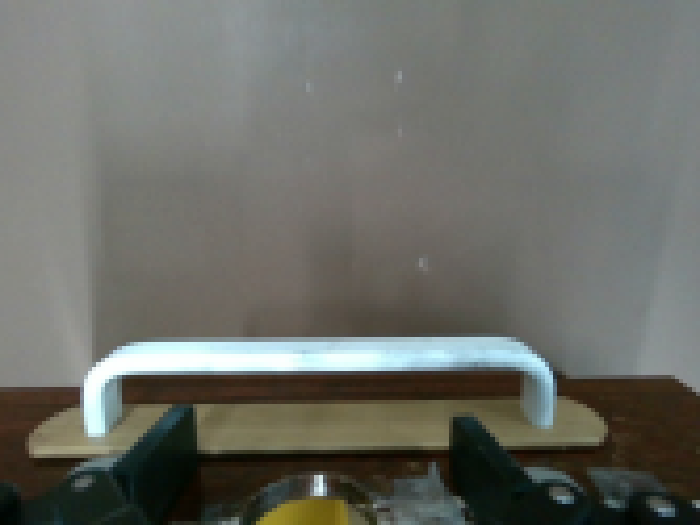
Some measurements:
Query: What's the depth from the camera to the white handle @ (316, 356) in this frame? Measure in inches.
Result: 6.9
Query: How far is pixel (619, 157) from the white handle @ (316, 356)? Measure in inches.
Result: 9.5
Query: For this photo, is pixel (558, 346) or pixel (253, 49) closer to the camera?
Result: pixel (253, 49)
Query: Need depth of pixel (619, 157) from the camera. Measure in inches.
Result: 11.1
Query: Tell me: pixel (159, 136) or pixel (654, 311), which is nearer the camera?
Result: pixel (159, 136)
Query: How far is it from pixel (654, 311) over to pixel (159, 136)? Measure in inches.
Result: 14.2
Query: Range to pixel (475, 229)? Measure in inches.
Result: 11.5
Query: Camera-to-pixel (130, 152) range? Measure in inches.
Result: 10.8
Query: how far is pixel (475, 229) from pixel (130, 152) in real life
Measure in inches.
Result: 9.0
